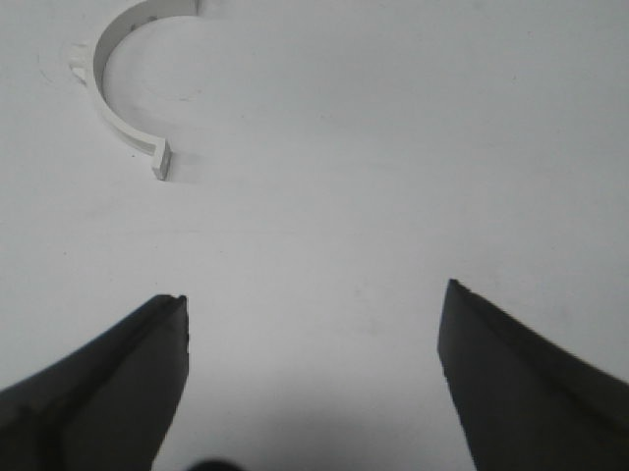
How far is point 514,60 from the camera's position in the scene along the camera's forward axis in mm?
380

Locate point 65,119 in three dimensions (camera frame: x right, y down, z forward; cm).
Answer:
(-16.4, -6.2, 31.9)

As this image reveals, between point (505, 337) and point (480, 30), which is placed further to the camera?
point (480, 30)

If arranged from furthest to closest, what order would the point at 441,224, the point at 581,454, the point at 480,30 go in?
1. the point at 480,30
2. the point at 441,224
3. the point at 581,454

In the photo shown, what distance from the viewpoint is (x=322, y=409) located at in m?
0.283

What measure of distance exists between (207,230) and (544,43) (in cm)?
30.3

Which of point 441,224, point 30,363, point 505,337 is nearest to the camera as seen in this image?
point 505,337

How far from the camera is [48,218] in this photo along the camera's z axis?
29.7cm

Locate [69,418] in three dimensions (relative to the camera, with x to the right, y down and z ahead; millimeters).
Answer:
(-36, 30, 71)

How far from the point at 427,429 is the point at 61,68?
332 millimetres

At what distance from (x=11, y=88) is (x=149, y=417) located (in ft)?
0.995

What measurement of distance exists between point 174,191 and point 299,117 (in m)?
0.101

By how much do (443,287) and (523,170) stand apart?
0.108 metres

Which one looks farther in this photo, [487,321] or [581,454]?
[487,321]

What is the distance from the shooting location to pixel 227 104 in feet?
1.105

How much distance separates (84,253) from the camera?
11.56 inches

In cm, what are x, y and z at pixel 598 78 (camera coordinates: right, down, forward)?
(22.3, -10.6, 38.3)

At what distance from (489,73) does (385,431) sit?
26.9 cm

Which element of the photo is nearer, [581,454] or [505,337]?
[581,454]

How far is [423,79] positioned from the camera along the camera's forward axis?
1.194 feet

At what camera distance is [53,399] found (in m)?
0.071

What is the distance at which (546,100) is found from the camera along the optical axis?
37.1 cm

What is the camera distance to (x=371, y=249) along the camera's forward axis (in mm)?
318
